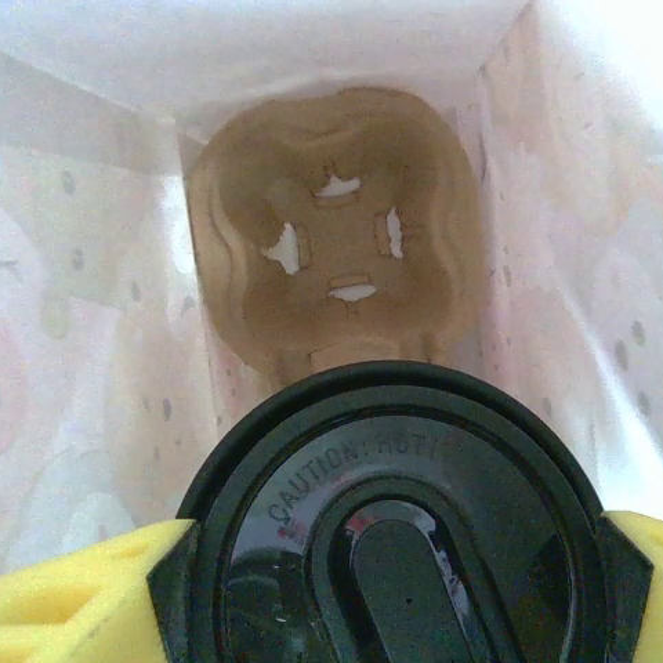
If you convert top-origin pixel y to y-up coordinates using y' = height - y, which has the smaller y', the brown cup carrier or the takeout coffee?
the takeout coffee
With two side-by-side cameras at this spot, which would have the bigger pixel offset between views: the brown cup carrier or the takeout coffee?
the takeout coffee
If the screen darkens row by row starting at the bottom, which of the takeout coffee or the brown cup carrier goes dark first?
the takeout coffee
